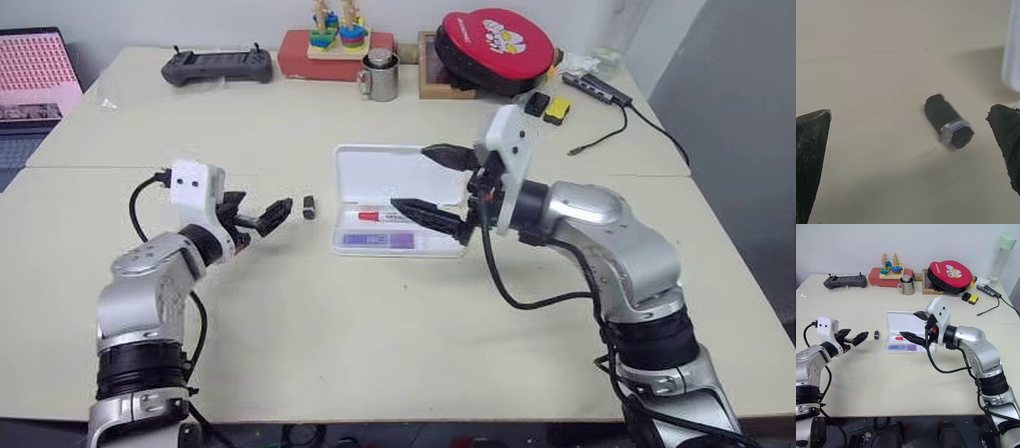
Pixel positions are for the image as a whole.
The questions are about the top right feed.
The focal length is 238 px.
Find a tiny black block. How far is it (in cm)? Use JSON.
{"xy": [949, 120], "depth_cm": 16.3}
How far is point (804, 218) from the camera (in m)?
0.071
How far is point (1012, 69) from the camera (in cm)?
17.6
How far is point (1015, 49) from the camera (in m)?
0.170
